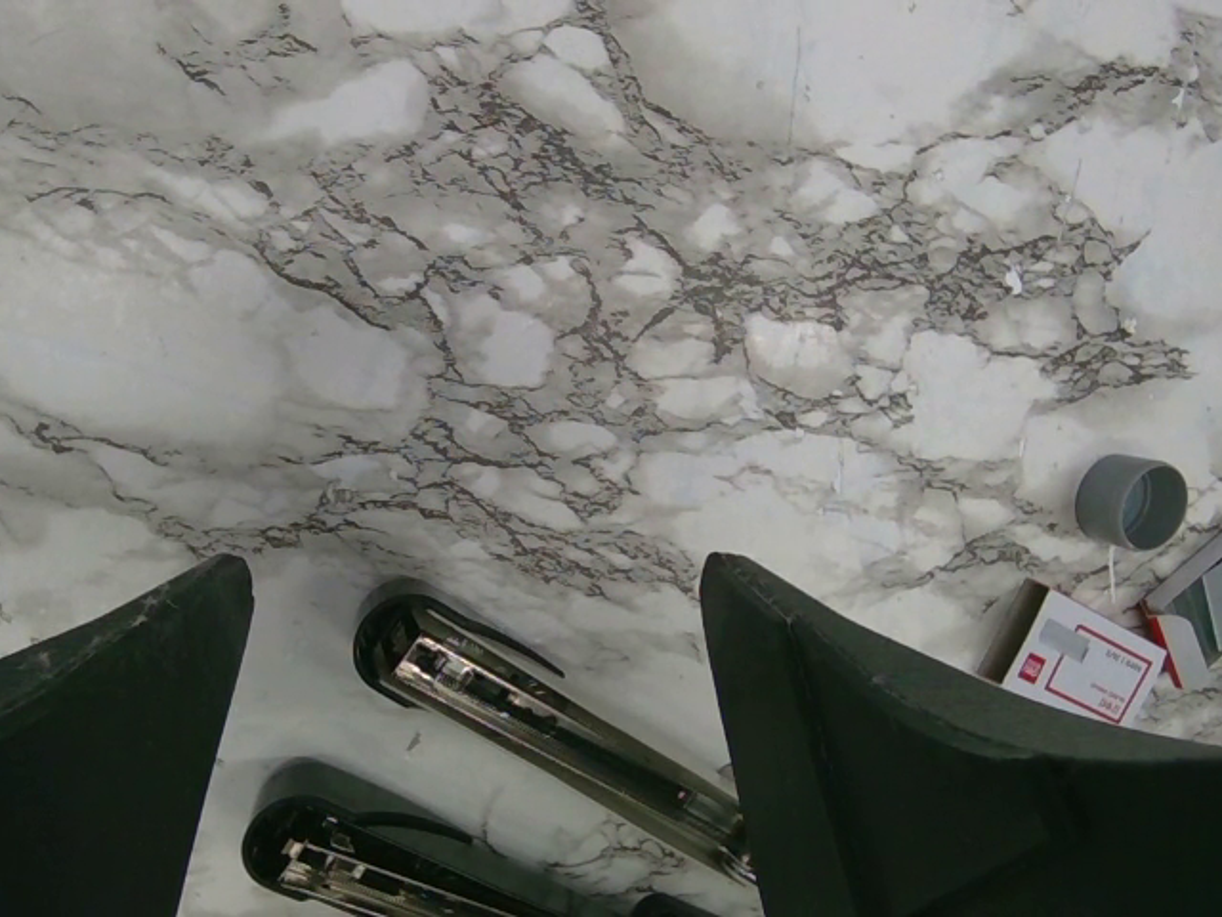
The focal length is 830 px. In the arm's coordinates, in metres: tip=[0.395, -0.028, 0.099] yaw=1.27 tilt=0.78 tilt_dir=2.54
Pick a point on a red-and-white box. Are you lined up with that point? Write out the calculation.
Red-and-white box: pixel (1066, 658)
Where the gripper would land if lowered straight down: (405, 496)
Gap right in the picture ≈ 0.234 m
Gap up in the picture ≈ -0.070 m
Picture right, in the arm's axes = (cos(yaw), sin(yaw)) = (cos(1.27), sin(1.27)) = (0.296, 0.955)
Picture up, in the arm's axes = (-sin(yaw), cos(yaw)) = (-0.955, 0.296)
Move = gap right * picture right + gap up * picture up = 0.234 * (0.296, 0.955) + (-0.070) * (-0.955, 0.296) = (0.136, 0.203) m
Goal = tip + move = (0.395, -0.028) + (0.136, 0.203) = (0.531, 0.175) m
Distance to move = sqrt(0.136^2 + 0.203^2) = 0.244 m
Lined up (within 0.02 m)? 0.244 >= 0.02, so no
